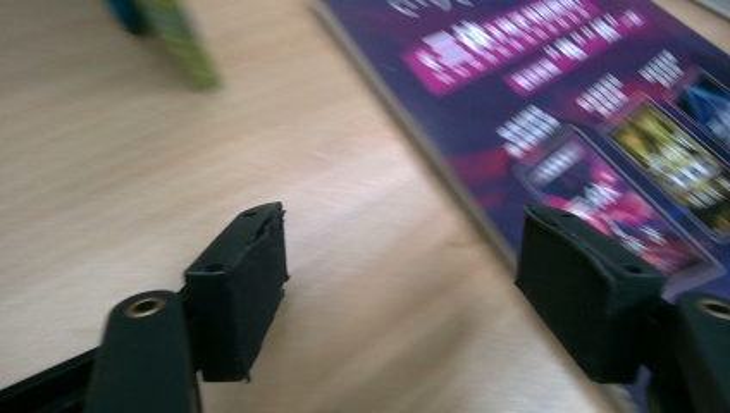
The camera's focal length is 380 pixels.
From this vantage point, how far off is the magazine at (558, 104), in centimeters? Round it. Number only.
16
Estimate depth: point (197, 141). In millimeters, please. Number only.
130
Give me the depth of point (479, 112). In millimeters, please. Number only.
146
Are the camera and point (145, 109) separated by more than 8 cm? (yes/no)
Yes.
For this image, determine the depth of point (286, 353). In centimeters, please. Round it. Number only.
10
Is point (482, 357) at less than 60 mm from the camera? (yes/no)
No.
